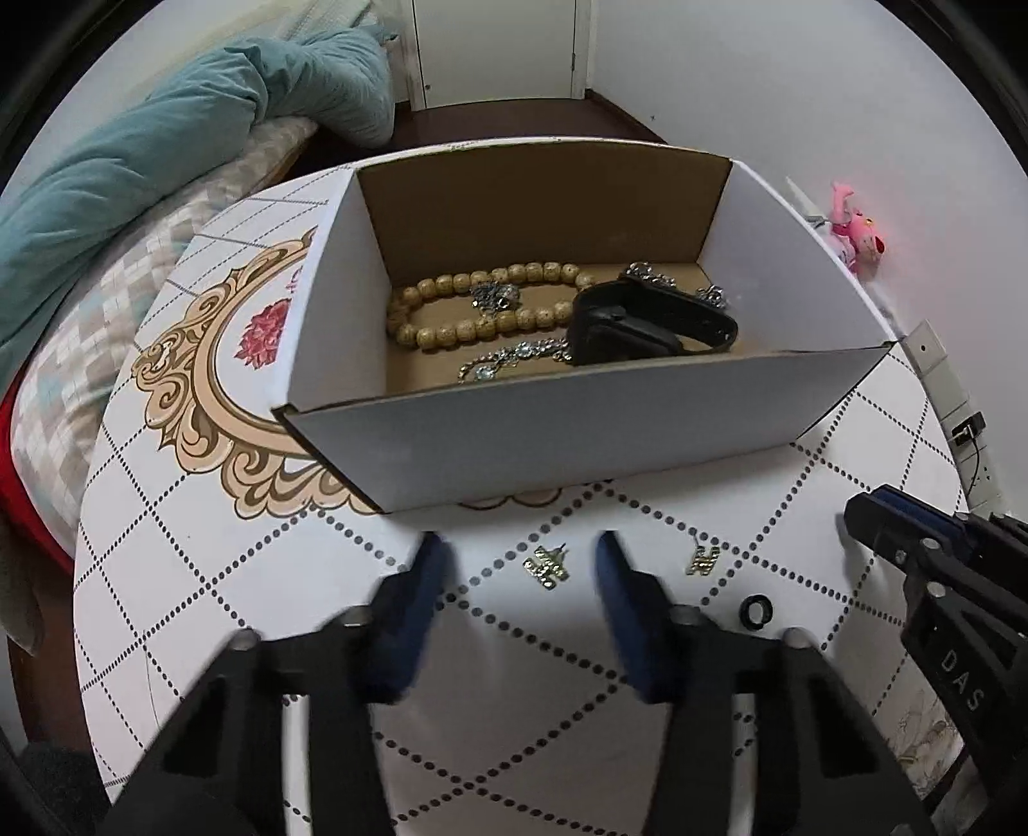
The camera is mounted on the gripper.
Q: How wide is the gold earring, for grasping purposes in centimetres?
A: 1.4 cm
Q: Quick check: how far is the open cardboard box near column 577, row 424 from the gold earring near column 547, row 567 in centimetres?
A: 5.5 cm
